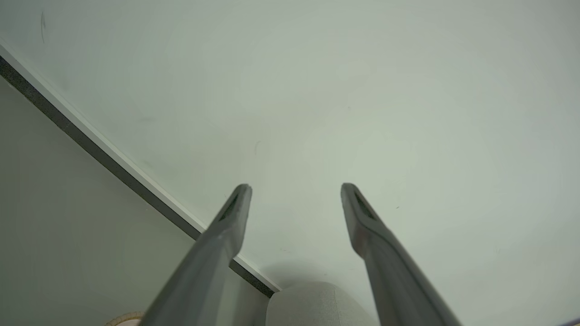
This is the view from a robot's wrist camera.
### What depth does the camera see pixel (112, 270) at? Round it.
~19 inches

### Camera distance of pixel (177, 129)? Round it.
~21 inches

### Between pixel (192, 95) and pixel (112, 270), how far is it? Round it.
~17 inches

### How far into the scene is pixel (192, 95), counting from the camera? Round it.
~20 inches

### How far off is pixel (517, 250) from pixel (267, 295)? Round it.
~38 inches

### How much distance separates the camera from pixel (517, 250)? Round it.
~31 inches

### If I'm looking through this camera, how far away is pixel (267, 295)? Round it.
~34 inches

